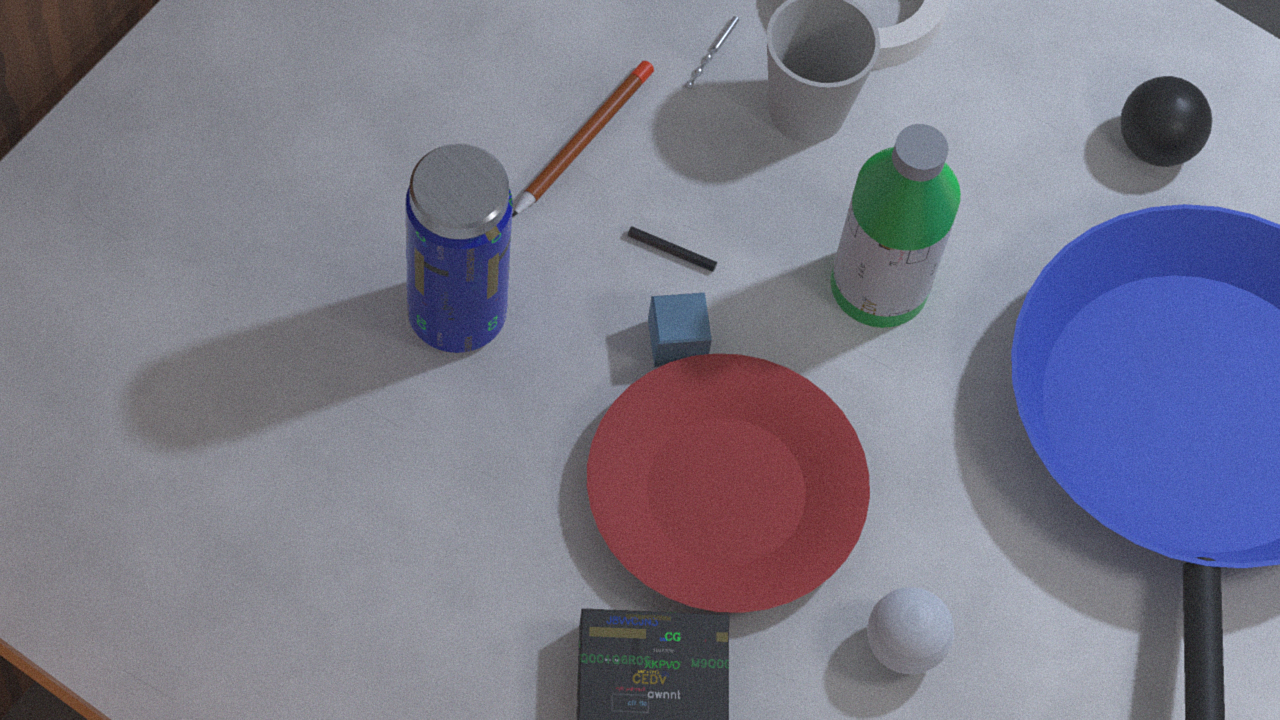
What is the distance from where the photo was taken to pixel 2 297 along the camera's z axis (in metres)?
1.61

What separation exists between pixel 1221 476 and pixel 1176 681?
134 mm

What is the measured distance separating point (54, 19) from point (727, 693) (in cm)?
59.5

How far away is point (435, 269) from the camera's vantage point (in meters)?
1.52

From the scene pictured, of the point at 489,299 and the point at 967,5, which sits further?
the point at 967,5

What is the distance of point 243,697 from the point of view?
1509 mm

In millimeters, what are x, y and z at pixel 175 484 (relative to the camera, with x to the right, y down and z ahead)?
(-269, 72, 1565)

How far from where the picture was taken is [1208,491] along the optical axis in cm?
160.5

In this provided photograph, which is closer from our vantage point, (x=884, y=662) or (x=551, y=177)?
(x=884, y=662)

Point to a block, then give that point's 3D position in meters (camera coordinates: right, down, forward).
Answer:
(678, 327), at (0.023, -0.019, 1.598)

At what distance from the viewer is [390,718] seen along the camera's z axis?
1510 mm

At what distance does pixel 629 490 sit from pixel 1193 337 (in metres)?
0.36

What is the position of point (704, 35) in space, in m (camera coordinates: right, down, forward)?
(0.041, -0.208, 1.733)

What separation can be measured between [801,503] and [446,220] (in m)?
0.28

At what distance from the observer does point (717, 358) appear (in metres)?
1.61

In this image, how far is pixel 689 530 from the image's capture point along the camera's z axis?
5.151ft

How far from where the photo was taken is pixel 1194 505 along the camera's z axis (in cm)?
160.0

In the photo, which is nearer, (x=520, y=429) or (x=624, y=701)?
(x=624, y=701)
